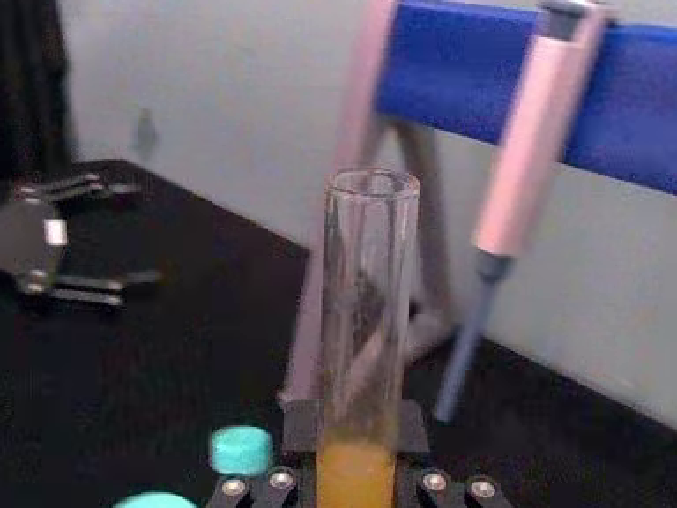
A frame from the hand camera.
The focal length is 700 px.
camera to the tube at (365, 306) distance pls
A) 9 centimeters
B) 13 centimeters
B

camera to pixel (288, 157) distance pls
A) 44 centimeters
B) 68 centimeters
B

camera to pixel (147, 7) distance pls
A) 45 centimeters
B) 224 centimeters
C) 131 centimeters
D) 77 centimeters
D

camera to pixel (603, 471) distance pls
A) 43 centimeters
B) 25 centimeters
A

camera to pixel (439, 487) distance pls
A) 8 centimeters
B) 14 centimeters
B

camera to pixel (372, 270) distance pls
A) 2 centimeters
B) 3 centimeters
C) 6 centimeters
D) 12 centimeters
D

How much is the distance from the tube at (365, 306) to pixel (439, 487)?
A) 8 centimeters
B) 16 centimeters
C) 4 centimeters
C

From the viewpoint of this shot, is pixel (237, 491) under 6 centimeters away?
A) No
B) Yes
A

